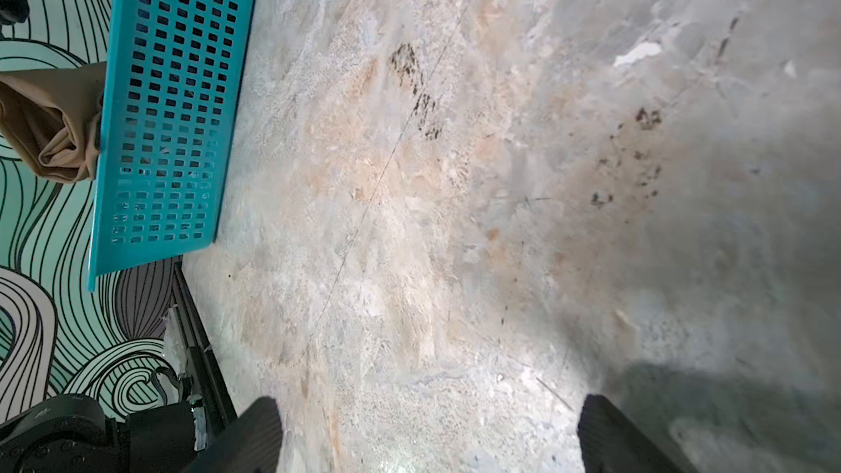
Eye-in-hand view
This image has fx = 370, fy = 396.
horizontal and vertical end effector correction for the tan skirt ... 323 mm left, 4 mm up.
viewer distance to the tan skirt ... 321 mm.
